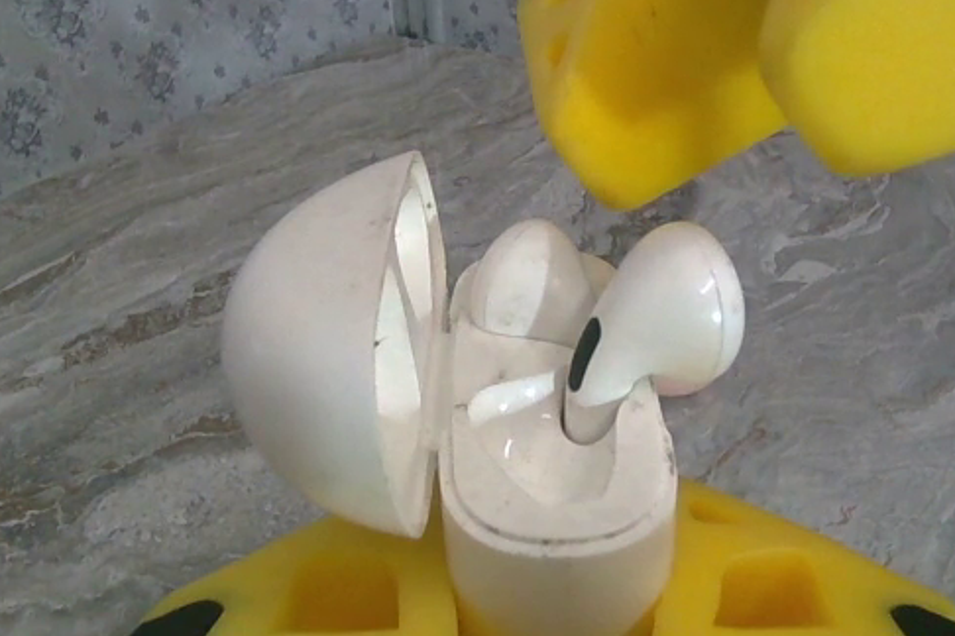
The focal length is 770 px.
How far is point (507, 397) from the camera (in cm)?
7.1
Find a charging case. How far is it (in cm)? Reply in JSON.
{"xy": [356, 371], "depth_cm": 5.5}
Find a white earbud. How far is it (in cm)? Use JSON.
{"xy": [665, 324], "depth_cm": 6.9}
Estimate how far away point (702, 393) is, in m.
0.357
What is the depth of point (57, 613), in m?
0.268
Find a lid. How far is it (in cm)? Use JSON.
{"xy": [338, 295], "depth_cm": 6.0}
